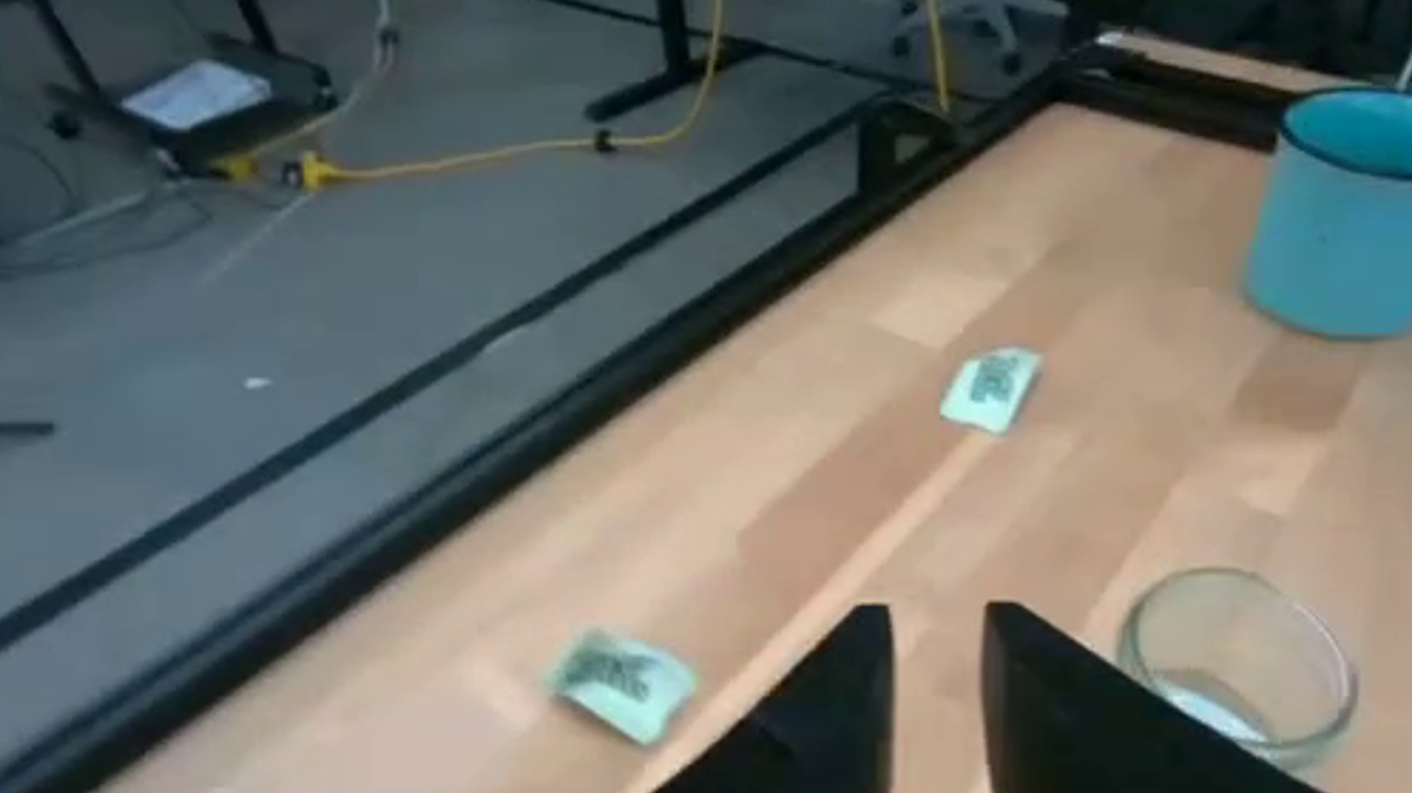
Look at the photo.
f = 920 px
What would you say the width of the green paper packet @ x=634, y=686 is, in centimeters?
3.2 cm.
